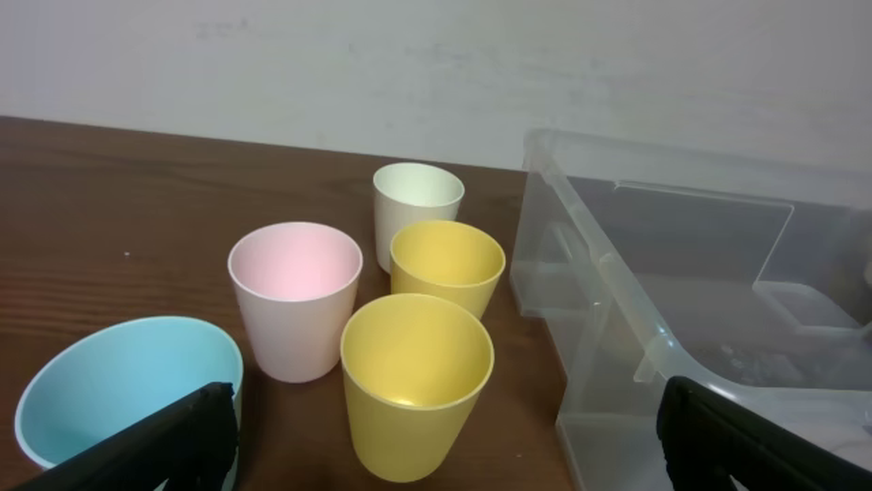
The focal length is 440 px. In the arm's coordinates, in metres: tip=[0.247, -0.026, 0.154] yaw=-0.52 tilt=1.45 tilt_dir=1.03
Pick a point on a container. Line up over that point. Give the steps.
Container: at (691, 258)
Going straight down, the gripper lands: below the image
Offset right in the image ~ 0.283 m
Offset up in the image ~ 0.307 m
Image right, in the arm's axes = (cos(yaw), sin(yaw)) = (cos(-0.52), sin(-0.52)) = (0.868, -0.497)
Image up, in the arm's axes = (-sin(yaw), cos(yaw)) = (0.497, 0.868)
Move = offset right * image right + offset up * image up = 0.283 * (0.868, -0.497) + 0.307 * (0.497, 0.868) = (0.398, 0.126) m
Goal = tip + move = (0.247, -0.026) + (0.398, 0.126) = (0.645, 0.100) m
Length of the move = sqrt(0.398**2 + 0.126**2) = 0.417 m
Lined up before the move (within 0.02 m)? 0.417 >= 0.02, so no
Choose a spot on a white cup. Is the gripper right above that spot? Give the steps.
White cup: at (418, 190)
Going straight down, the gripper lands: below the image
Offset right in the image ~ 0.000 m
Offset up in the image ~ 0.292 m
Image right, in the arm's axes = (cos(yaw), sin(yaw)) = (cos(-0.52), sin(-0.52)) = (0.868, -0.497)
Image up, in the arm's axes = (-sin(yaw), cos(yaw)) = (0.497, 0.868)
Move = offset right * image right + offset up * image up = 0.000 * (0.868, -0.497) + 0.292 * (0.497, 0.868) = (0.145, 0.253) m
Goal = tip + move = (0.247, -0.026) + (0.145, 0.253) = (0.392, 0.227) m
Length of the move = sqrt(0.145**2 + 0.253**2) = 0.292 m
Lined up (within 0.02 m)? 0.292 >= 0.02, so no
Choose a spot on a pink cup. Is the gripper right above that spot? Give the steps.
Pink cup: at (294, 263)
Going straight down, the gripper lands: below the image
Offset right in the image ~ -0.077 m
Offset up in the image ~ 0.179 m
Image right, in the arm's axes = (cos(yaw), sin(yaw)) = (cos(-0.52), sin(-0.52)) = (0.868, -0.497)
Image up, in the arm's axes = (-sin(yaw), cos(yaw)) = (0.497, 0.868)
Move = offset right * image right + offset up * image up = -0.077 * (0.868, -0.497) + 0.179 * (0.497, 0.868) = (0.022, 0.194) m
Goal = tip + move = (0.247, -0.026) + (0.022, 0.194) = (0.269, 0.168) m
Length of the move = sqrt(0.022**2 + 0.194**2) = 0.195 m
Lined up (within 0.02 m)? 0.195 >= 0.02, so no
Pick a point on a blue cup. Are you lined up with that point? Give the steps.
Blue cup: at (143, 362)
Going straight down, the gripper lands: below the image
Offset right in the image ~ -0.122 m
Offset up in the image ~ 0.083 m
Image right, in the arm's axes = (cos(yaw), sin(yaw)) = (cos(-0.52), sin(-0.52)) = (0.868, -0.497)
Image up, in the arm's axes = (-sin(yaw), cos(yaw)) = (0.497, 0.868)
Move = offset right * image right + offset up * image up = -0.122 * (0.868, -0.497) + 0.083 * (0.497, 0.868) = (-0.065, 0.133) m
Goal = tip + move = (0.247, -0.026) + (-0.065, 0.133) = (0.182, 0.107) m
Length of the move = sqrt((-0.065)**2 + 0.133**2) = 0.148 m
Lined up (within 0.02 m)? 0.148 >= 0.02, so no
